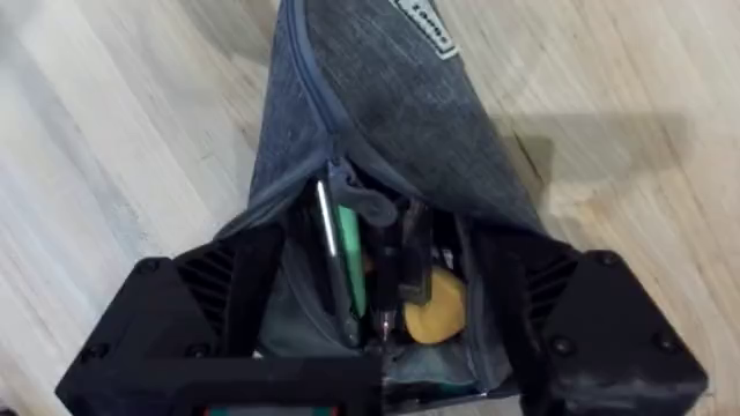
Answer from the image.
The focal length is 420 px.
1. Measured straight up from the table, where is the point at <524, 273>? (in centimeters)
11.2 cm
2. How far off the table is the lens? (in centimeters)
24.4 cm
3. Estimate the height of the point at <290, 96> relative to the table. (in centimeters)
8.3 cm
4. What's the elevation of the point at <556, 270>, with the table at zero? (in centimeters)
11.1 cm
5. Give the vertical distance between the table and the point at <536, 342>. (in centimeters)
13.7 cm
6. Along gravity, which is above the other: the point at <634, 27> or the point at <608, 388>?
the point at <608, 388>
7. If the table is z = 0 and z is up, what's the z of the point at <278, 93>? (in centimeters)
7.7 cm
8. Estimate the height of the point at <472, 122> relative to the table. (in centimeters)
8.0 cm
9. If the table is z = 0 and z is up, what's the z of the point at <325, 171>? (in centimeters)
8.3 cm
